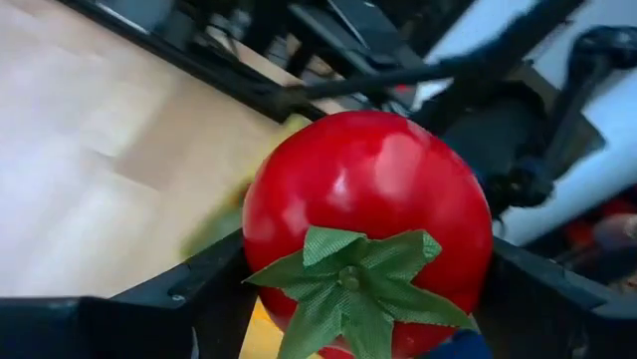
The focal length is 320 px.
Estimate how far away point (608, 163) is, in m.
2.312
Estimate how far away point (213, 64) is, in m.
0.435
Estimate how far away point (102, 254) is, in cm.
22.6
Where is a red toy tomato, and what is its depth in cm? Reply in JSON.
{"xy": [361, 175], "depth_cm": 7.0}
